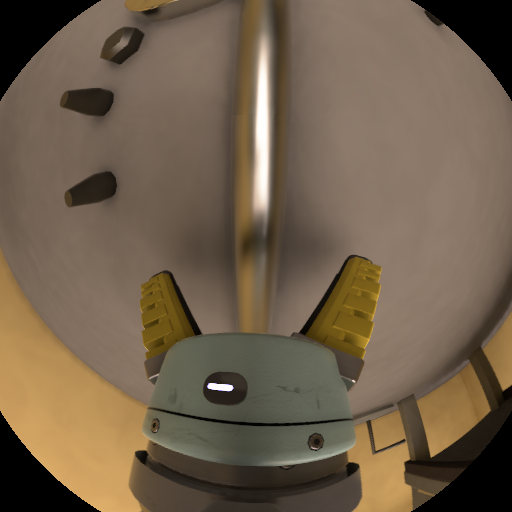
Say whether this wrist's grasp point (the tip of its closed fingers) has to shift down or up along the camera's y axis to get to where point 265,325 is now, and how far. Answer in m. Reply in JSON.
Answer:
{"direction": "down", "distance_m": 0.045}

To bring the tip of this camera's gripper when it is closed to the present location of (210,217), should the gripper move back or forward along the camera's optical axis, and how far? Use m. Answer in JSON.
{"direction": "forward", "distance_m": 0.022}

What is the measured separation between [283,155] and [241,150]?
0.076ft

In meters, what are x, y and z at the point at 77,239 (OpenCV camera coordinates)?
(-0.237, -0.022, 0.155)

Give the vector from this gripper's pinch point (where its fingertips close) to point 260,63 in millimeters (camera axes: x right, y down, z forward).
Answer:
(1, -119, -61)

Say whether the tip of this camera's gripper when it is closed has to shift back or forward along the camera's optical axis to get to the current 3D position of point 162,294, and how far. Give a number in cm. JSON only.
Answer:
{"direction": "back", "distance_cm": 2.8}

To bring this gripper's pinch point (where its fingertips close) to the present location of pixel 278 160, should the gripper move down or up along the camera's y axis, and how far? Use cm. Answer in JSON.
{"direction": "up", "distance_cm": 7.0}

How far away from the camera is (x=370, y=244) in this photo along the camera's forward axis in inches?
5.63

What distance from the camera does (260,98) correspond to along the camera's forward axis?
2.67 inches

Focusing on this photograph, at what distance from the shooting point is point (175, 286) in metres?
0.099

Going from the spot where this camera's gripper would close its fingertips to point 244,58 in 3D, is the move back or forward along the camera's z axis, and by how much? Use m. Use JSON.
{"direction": "back", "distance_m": 0.061}

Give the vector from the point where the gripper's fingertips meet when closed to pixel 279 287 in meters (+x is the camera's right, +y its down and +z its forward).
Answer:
(0.022, 0.013, 0.054)

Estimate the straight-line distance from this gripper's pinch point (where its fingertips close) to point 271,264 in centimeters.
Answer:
1.6

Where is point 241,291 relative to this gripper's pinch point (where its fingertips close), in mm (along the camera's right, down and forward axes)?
(-12, 9, 17)

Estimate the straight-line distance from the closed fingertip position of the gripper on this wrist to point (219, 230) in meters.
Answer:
0.056

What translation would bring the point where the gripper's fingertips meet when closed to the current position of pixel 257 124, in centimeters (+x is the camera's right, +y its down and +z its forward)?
(0.0, -8.5, -4.1)

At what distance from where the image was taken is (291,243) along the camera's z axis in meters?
0.147

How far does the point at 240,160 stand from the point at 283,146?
2.5 centimetres

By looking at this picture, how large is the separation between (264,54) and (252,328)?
0.199 metres

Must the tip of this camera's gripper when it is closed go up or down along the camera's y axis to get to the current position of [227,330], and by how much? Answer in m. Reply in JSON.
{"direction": "down", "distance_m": 0.075}
